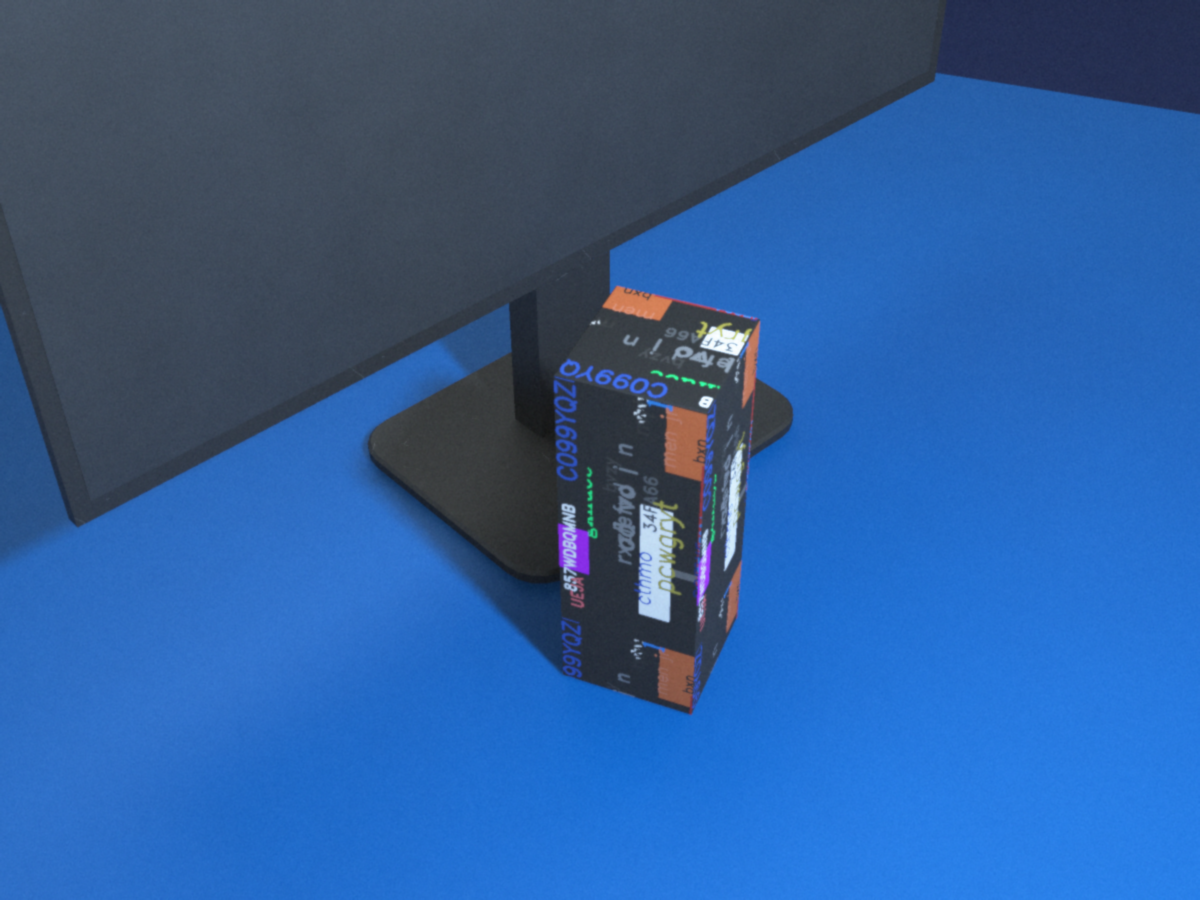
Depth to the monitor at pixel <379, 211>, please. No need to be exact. roughly 29 inches
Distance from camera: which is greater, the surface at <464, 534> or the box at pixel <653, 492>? the surface at <464, 534>
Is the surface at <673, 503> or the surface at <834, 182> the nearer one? the surface at <673, 503>
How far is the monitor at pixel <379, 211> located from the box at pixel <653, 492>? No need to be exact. roughly 7 inches
